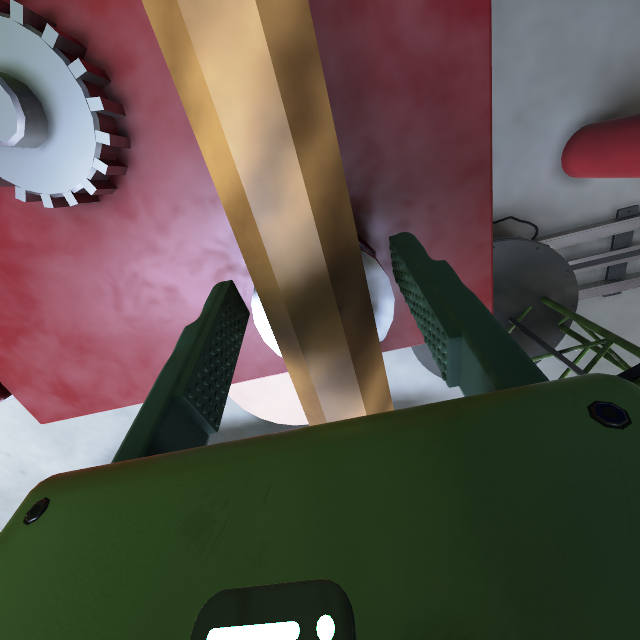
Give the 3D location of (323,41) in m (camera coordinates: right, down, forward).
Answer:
(0.002, -0.160, 0.162)

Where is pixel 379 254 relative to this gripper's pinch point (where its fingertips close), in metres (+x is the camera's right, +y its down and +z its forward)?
(0.049, -0.026, 0.071)

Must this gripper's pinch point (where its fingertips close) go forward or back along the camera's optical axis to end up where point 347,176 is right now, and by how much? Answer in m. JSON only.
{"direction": "forward", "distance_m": 0.048}

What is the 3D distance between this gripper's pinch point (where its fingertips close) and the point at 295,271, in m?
0.038

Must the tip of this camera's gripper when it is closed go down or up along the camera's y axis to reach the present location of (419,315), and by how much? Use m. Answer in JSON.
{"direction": "down", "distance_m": 0.022}

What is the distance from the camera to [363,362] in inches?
5.11

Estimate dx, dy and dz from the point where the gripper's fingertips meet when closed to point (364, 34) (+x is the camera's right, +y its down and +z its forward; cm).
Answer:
(2.9, -13.8, 1.6)

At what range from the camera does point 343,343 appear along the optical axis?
0.120m

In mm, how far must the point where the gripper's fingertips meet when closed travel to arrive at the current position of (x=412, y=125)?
122

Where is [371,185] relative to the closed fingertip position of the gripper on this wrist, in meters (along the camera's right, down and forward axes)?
(0.039, -0.069, 0.051)

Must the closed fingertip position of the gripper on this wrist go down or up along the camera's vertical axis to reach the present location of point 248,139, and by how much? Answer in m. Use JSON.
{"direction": "up", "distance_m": 0.032}

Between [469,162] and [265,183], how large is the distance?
161 millimetres

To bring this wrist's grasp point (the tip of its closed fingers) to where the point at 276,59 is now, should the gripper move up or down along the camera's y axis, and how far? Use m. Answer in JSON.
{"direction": "up", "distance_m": 0.050}

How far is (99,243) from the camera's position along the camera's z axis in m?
0.217

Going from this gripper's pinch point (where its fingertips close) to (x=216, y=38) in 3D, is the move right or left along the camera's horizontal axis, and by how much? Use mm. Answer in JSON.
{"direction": "left", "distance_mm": 25}

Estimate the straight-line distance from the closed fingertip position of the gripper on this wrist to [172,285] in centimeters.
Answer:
14.6

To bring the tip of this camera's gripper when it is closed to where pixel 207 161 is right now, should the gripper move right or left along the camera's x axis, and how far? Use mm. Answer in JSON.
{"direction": "left", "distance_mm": 37}

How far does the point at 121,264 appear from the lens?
0.224 m

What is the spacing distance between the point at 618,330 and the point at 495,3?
4.028ft

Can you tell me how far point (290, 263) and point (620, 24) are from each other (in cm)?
129.1
